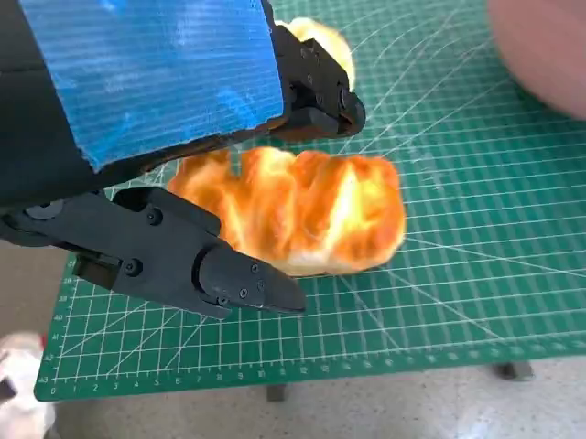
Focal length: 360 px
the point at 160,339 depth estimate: 0.169 m
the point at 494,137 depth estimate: 0.218 m
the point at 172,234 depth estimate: 0.085 m
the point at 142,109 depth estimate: 0.058 m
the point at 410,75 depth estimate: 0.249 m
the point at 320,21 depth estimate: 0.285 m
